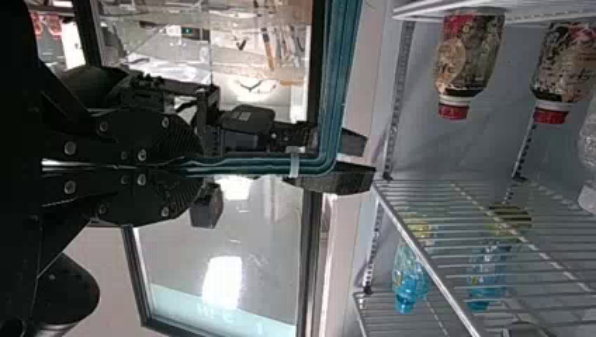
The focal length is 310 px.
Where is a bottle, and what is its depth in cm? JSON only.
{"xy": [564, 79], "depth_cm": 38.8}
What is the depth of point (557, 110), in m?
0.411
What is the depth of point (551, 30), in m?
0.402
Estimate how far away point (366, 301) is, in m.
0.702
